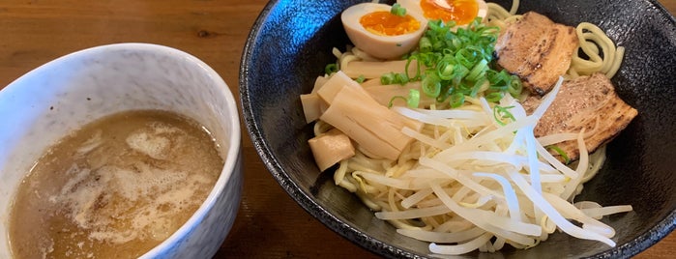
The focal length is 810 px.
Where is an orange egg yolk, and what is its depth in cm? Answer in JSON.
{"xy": [389, 23], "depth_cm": 48.9}
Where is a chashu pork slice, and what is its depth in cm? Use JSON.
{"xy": [583, 113], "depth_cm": 45.0}
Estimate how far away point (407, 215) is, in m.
0.42
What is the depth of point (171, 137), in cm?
40.9
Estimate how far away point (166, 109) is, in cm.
41.8
